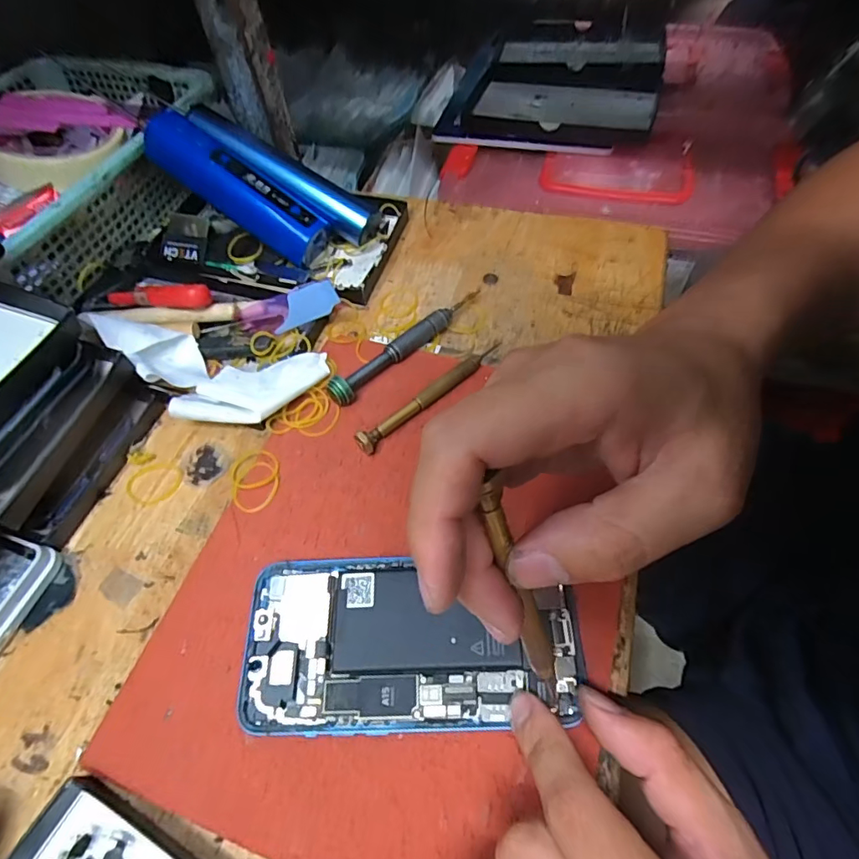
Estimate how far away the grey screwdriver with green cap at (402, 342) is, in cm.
31.8
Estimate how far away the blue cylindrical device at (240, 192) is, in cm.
36.1
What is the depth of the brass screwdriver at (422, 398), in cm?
29.7
